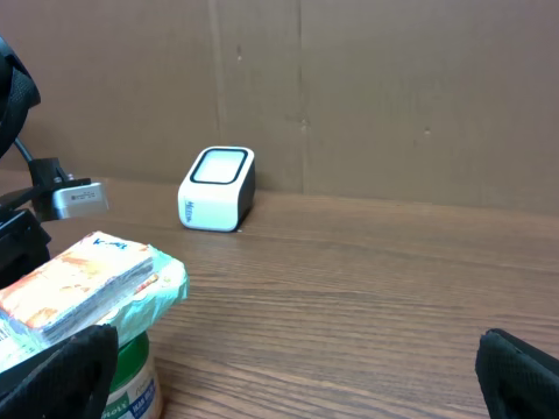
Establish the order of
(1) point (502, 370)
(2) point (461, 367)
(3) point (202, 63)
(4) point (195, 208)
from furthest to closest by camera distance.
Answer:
(3) point (202, 63) > (4) point (195, 208) > (2) point (461, 367) > (1) point (502, 370)

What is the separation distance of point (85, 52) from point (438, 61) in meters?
0.590

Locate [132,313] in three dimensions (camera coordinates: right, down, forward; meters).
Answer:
(-0.076, 0.054, 0.200)

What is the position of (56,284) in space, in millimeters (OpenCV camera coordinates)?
(-114, 38, 198)

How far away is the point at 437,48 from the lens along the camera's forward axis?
50.1 cm

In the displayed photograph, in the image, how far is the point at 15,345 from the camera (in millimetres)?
186

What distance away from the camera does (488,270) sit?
0.425 m

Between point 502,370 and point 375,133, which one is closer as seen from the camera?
point 502,370

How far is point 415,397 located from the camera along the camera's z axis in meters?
0.284

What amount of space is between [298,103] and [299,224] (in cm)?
19.3

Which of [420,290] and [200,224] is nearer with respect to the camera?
[420,290]

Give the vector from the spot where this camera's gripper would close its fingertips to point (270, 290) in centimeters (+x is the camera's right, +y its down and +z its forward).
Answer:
(-1.4, 5.4, 31.8)

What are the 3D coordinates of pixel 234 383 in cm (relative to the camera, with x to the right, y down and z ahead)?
(-3.6, 14.1, 30.7)

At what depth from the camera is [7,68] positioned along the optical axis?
0.790ft

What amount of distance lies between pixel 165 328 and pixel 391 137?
41.2 centimetres

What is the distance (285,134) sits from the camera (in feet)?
2.041

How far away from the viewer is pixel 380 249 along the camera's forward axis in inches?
18.86

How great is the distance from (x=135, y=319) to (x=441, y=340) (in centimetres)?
26.6

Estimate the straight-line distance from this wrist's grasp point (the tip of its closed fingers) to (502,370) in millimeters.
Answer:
47

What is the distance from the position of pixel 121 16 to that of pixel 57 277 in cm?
56.9

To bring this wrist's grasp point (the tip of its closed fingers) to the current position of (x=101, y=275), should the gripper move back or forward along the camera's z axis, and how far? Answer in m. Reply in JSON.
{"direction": "forward", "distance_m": 0.107}

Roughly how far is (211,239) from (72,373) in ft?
1.458

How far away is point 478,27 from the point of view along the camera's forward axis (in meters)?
0.476

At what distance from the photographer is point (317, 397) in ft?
0.949

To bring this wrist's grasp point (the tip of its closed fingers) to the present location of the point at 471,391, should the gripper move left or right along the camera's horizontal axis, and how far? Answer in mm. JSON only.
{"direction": "right", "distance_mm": 144}

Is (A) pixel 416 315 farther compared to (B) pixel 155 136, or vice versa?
(B) pixel 155 136

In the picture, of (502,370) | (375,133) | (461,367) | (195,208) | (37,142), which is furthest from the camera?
(37,142)
